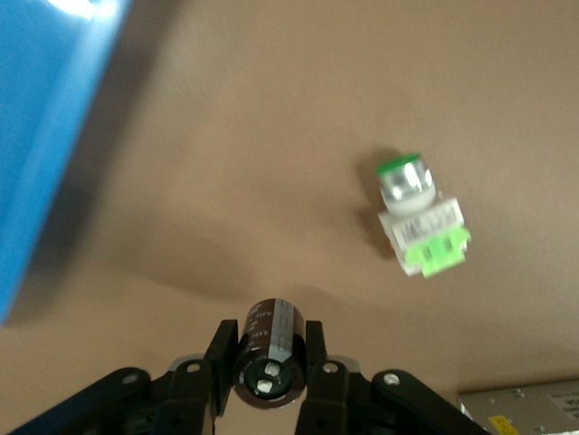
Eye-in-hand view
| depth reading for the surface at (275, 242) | 214 mm. |
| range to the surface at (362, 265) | 219 mm. |
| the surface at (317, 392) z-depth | 102 mm. |
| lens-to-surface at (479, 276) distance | 223 mm. |
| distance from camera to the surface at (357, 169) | 204 mm. |
